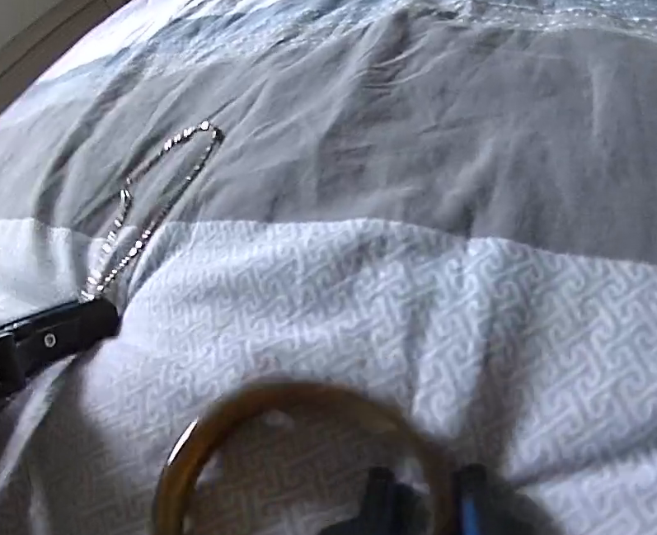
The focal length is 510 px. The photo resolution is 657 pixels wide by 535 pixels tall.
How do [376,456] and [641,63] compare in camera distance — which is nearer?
[376,456]

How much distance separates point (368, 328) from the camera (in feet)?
0.440

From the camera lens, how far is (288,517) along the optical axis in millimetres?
108

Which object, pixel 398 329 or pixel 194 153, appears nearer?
pixel 398 329

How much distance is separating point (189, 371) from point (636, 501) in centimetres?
12.5

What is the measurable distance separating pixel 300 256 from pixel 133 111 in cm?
24.2

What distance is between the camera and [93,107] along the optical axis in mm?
364

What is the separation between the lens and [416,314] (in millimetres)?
131

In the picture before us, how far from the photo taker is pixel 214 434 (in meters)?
0.123

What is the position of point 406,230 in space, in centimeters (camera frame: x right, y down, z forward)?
(2.4, -1.1, 15.3)

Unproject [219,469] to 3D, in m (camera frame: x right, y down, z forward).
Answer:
(-0.030, 0.050, 0.122)

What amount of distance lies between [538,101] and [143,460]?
0.608 feet

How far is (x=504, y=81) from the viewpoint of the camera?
195 millimetres

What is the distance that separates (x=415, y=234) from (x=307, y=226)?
39 mm

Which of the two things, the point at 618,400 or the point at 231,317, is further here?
the point at 231,317

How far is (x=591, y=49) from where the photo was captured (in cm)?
20.0

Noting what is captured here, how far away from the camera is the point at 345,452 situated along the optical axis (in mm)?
114

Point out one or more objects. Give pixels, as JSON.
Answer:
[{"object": "brown bangle", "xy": [186, 464]}]
